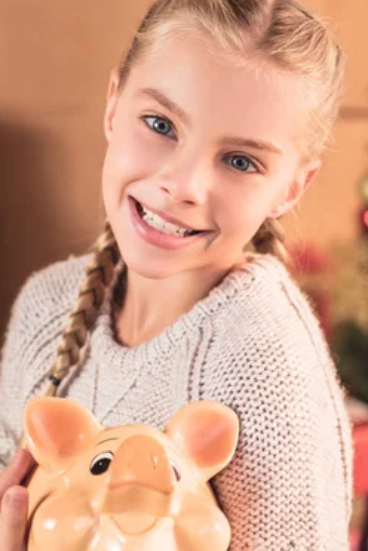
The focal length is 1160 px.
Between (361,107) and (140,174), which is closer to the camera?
(140,174)

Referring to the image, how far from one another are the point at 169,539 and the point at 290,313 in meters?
0.27

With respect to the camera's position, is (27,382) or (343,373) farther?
(343,373)

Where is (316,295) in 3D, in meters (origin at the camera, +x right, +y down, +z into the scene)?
(0.34, 0.05, 2.95)

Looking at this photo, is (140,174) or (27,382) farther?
(27,382)

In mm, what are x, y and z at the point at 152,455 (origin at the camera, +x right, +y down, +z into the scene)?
(-22, 123, 792)

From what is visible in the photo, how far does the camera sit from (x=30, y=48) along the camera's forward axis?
3.55m

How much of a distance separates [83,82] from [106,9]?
0.74 feet

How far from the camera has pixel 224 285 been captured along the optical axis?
3.29 ft

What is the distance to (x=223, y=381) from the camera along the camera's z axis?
0.93 metres

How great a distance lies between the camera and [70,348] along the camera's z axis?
1092mm

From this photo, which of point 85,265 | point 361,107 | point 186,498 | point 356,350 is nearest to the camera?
point 186,498

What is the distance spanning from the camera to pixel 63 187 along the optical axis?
3.62m

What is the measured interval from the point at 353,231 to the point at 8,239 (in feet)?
3.57

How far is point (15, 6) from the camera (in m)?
3.52

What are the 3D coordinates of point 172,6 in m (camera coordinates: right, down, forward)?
(-0.01, -0.22, 0.98)

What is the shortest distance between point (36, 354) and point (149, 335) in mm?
144

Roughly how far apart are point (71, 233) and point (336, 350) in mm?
1429

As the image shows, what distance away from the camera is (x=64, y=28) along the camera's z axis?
138 inches

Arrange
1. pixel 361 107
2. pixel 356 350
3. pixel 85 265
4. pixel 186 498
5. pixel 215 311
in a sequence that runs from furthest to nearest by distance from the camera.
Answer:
pixel 361 107, pixel 356 350, pixel 85 265, pixel 215 311, pixel 186 498

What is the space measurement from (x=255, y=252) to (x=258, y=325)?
5.9 inches

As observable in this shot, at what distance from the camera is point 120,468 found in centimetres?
79

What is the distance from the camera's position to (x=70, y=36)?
3.51 metres
